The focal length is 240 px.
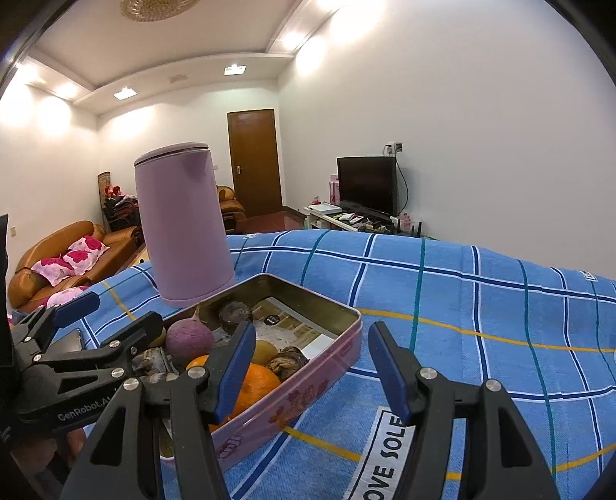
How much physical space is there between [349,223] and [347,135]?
3.219ft

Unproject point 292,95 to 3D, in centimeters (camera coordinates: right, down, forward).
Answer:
(-28.4, -266.9, 302.5)

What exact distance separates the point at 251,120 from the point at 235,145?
1.923 ft

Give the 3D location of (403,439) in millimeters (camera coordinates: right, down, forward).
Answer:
(67, 127, 126)

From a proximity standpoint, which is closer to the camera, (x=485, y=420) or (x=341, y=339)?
(x=485, y=420)

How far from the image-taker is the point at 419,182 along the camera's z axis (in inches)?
56.85

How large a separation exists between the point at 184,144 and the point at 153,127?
172.19 inches

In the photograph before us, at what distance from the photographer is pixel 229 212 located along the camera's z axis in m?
3.143

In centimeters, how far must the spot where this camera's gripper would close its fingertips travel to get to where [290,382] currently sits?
4.6

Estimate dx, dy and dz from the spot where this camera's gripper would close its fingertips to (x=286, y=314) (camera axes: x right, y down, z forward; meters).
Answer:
(-0.030, 0.023, 0.150)

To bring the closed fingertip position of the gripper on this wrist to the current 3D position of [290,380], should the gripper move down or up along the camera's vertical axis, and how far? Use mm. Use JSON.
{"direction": "down", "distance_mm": 39}

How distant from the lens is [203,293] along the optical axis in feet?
1.039

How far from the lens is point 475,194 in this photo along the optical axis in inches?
42.03

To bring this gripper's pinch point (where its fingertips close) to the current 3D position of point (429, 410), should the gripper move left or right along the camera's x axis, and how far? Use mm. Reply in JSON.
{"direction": "right", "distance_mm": 35}

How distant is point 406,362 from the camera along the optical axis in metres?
0.080

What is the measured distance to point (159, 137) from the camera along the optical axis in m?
3.076

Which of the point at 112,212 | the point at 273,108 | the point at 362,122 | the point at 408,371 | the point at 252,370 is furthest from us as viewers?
the point at 273,108

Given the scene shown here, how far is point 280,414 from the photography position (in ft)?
0.463

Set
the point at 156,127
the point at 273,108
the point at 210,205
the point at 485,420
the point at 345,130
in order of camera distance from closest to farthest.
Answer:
the point at 485,420, the point at 210,205, the point at 345,130, the point at 156,127, the point at 273,108

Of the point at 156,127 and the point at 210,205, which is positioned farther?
the point at 156,127

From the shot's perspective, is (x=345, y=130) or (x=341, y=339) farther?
(x=345, y=130)

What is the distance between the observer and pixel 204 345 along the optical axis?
190mm

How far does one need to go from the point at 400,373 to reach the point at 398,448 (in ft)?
0.346

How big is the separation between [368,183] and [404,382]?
1.888m

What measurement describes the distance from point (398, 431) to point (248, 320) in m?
0.190

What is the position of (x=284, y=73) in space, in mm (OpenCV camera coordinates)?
(-442, -3291, 3055)

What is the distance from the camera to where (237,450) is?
0.380 ft
